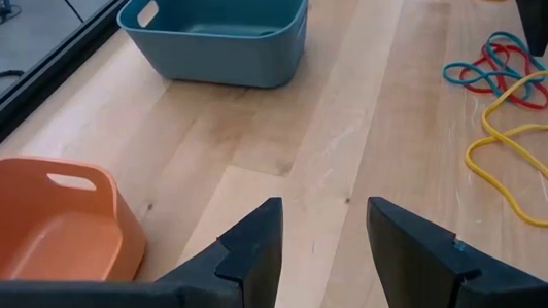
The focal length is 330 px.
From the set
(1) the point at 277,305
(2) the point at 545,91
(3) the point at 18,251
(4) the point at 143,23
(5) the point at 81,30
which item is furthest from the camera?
(5) the point at 81,30

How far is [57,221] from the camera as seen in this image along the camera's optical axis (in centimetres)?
23.6

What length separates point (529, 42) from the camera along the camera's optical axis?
0.822 ft

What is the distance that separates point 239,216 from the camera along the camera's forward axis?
22.5cm

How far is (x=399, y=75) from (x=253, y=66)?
12.5 centimetres

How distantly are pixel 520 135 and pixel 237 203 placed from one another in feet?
0.69

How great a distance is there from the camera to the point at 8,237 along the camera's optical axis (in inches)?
8.76

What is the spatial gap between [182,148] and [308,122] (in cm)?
10.2

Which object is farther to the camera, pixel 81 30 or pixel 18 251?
pixel 81 30

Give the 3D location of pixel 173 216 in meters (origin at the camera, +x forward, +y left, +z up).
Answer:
(0.232, 0.069, -0.043)

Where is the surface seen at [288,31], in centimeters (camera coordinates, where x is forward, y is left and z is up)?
(24.9, -1.1, 9.1)

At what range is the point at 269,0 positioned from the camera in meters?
0.32

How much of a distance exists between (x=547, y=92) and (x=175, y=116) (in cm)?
30.2

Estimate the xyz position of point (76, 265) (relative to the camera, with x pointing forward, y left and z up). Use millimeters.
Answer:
(218, 126, -71)

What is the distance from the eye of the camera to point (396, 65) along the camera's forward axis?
29.2cm

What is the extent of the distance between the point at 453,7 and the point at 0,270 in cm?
43.6

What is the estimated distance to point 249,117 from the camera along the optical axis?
0.913ft

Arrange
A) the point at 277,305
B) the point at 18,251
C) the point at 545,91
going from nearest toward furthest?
the point at 277,305 → the point at 18,251 → the point at 545,91

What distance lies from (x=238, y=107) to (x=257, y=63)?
0.139 feet

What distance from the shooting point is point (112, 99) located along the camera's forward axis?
1.041ft

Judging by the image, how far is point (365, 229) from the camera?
0.677ft

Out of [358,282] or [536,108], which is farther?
[536,108]

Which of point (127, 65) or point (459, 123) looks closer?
point (459, 123)
